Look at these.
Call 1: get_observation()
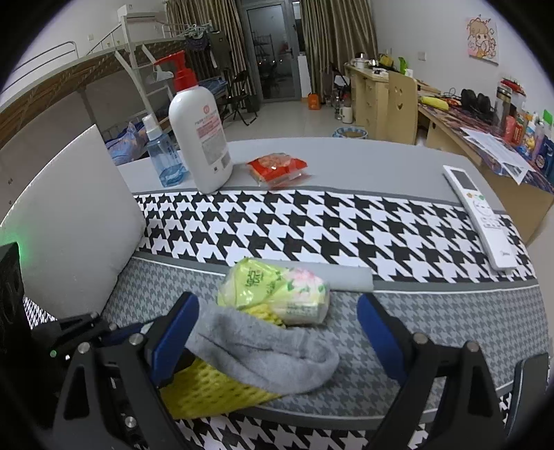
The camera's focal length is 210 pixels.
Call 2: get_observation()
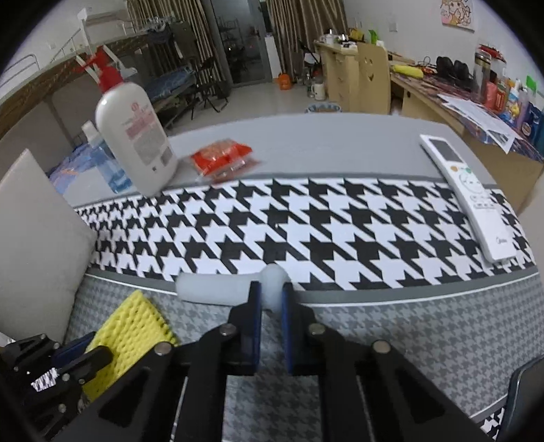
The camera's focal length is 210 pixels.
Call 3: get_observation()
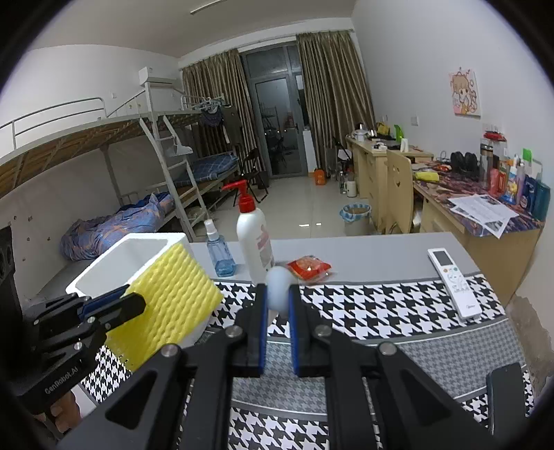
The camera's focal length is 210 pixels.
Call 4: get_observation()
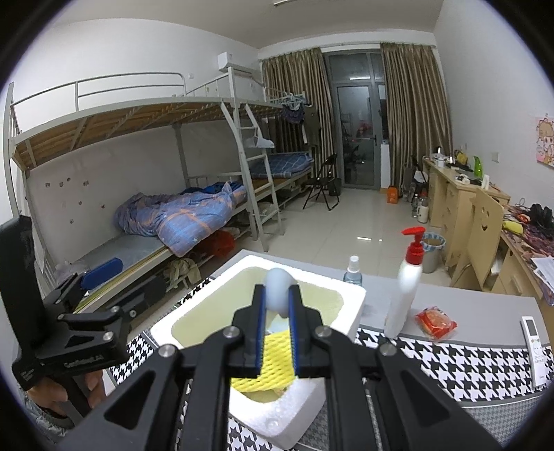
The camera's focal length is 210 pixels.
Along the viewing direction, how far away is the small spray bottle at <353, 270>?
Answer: 13 in.
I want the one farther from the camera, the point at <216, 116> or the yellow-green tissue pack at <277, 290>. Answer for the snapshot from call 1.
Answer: The point at <216, 116>.
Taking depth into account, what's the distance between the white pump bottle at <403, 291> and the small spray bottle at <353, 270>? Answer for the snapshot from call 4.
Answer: 4 in.
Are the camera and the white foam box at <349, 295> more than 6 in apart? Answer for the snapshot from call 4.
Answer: Yes.
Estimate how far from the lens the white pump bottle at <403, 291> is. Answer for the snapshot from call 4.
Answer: 10 in.
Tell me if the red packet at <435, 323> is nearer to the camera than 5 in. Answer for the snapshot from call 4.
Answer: No.
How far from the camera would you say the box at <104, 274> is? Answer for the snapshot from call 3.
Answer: 11 in.
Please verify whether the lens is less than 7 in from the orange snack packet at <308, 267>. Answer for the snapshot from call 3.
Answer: No.
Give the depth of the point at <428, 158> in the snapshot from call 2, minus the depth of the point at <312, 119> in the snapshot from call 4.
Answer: -115 in.
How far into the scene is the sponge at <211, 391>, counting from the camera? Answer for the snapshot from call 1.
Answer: 4 in.
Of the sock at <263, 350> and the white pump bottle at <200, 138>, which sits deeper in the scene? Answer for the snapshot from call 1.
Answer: The white pump bottle.
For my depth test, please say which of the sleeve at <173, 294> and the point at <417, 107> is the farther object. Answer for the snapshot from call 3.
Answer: The point at <417, 107>.
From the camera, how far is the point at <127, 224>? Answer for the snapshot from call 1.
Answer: 8 in.
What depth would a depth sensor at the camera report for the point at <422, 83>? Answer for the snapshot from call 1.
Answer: 42 in.
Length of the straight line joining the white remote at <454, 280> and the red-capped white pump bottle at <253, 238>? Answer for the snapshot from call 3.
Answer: 15 in.
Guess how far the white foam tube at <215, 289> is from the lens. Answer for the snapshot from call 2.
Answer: 5 in.
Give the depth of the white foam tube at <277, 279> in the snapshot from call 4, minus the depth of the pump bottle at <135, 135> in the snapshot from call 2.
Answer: -2 in.
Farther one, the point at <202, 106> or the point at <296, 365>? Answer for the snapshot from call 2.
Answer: The point at <202, 106>.
